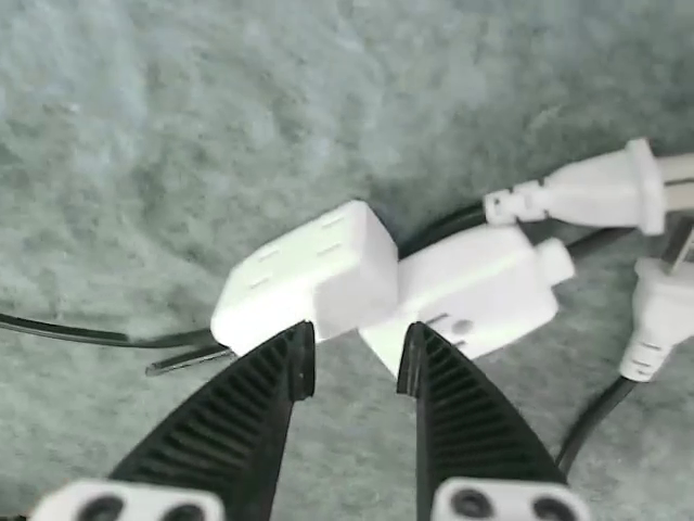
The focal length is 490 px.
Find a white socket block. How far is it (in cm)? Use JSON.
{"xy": [309, 278], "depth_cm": 12.9}
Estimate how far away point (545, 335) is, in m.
0.162
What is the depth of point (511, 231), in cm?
13.2
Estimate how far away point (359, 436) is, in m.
0.196
